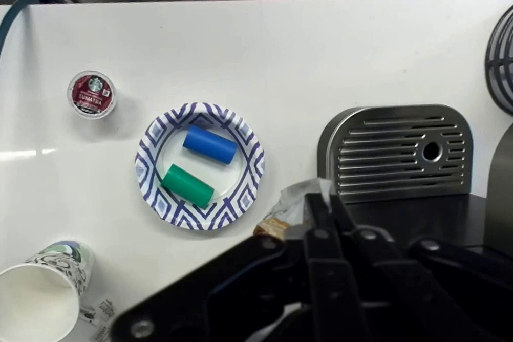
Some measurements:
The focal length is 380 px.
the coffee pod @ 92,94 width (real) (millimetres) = 48
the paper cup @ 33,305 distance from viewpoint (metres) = 0.412
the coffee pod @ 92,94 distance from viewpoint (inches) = 15.7
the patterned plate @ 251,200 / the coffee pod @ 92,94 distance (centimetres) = 21.2
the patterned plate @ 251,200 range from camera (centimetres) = 45.6
